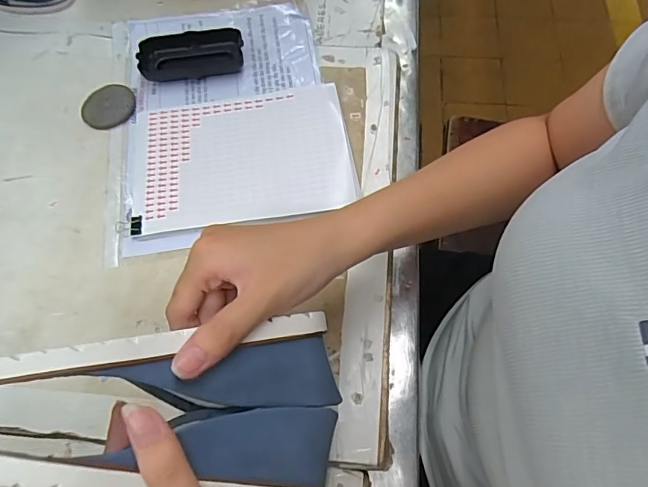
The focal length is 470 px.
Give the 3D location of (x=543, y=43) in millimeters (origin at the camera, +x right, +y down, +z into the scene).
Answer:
(740, -672, 1578)

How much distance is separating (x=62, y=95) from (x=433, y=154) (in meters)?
1.127

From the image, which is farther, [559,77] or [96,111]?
[559,77]

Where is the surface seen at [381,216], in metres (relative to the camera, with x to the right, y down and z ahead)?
(0.038, -0.017, 0.308)

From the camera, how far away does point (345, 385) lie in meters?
0.372

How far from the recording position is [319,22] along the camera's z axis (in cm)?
55.1

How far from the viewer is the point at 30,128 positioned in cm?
49.7

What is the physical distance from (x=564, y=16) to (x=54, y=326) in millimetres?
1850

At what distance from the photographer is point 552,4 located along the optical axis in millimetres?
1666

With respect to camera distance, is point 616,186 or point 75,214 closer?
point 616,186

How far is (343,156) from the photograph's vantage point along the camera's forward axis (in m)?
0.462

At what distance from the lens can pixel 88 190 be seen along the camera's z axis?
1.504 feet

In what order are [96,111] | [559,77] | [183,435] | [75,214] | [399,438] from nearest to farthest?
1. [183,435]
2. [399,438]
3. [75,214]
4. [96,111]
5. [559,77]

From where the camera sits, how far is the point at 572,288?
0.213m

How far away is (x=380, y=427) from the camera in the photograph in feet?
1.185

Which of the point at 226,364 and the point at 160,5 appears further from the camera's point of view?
the point at 160,5

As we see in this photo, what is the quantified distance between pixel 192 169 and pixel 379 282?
21.5 cm

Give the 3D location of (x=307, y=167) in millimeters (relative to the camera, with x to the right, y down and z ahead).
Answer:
(-16, -74, 457)

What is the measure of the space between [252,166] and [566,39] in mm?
1558

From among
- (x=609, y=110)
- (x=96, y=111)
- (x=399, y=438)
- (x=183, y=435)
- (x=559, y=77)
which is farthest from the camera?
(x=559, y=77)

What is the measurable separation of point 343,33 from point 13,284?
43.0cm

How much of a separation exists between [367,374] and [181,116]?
32.2 cm

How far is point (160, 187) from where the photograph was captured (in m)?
0.457
